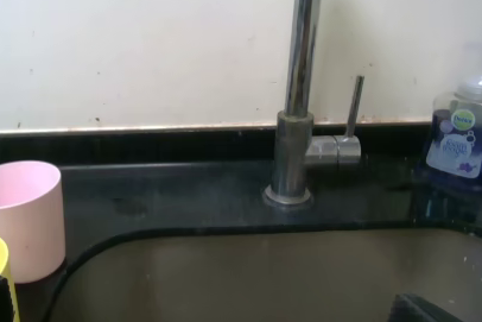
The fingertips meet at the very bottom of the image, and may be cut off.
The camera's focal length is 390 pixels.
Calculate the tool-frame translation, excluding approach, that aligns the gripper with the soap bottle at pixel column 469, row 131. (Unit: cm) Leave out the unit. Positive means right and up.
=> [27.9, -8.1]
